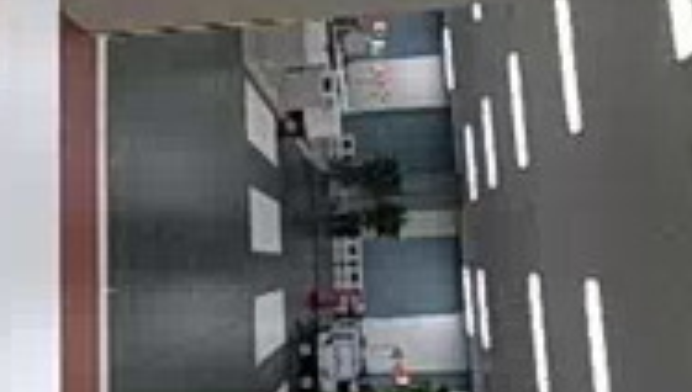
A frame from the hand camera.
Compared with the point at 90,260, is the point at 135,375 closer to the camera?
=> no
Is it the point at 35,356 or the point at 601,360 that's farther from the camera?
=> the point at 601,360
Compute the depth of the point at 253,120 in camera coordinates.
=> 7.28 m
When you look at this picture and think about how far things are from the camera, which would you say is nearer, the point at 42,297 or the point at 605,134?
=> the point at 42,297
